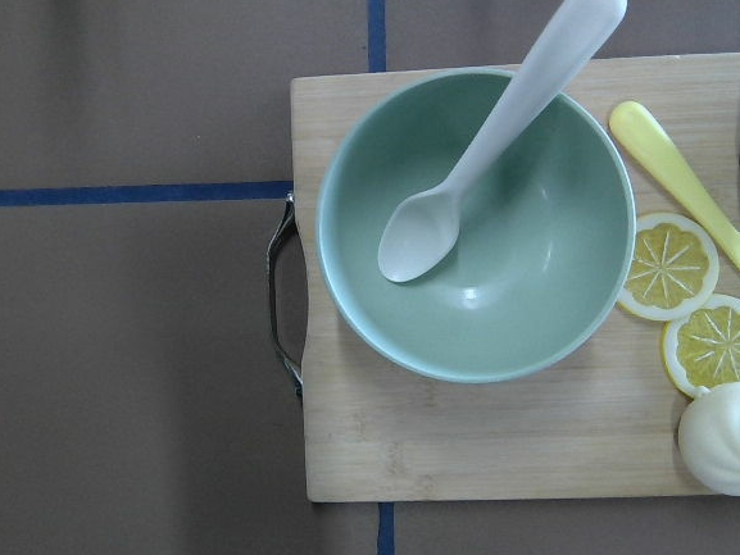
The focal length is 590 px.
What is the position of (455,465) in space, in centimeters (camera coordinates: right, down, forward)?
(4.8, 10.5, 33.0)

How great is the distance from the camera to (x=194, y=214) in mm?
350

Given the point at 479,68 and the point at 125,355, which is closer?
the point at 479,68

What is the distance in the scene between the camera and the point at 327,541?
1.148ft

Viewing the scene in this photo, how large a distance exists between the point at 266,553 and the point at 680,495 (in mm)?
238

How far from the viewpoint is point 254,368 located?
0.350 m

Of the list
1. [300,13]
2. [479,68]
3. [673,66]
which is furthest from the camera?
[300,13]

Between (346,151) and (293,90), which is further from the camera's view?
(293,90)

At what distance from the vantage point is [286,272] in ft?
1.139

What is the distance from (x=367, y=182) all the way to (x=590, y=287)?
0.372ft

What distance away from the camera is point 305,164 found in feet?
1.086

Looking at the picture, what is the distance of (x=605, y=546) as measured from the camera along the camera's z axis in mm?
340

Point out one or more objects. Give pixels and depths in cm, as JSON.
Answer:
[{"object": "green bowl", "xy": [475, 228], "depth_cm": 30.8}, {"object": "cutting board", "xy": [468, 447], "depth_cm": 33.0}]

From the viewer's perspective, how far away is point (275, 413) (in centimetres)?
35.0

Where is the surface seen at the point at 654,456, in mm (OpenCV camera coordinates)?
(156, 98, 325)

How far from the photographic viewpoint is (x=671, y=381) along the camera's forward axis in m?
0.323

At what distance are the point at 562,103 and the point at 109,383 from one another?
29.3cm

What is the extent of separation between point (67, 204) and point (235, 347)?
132mm
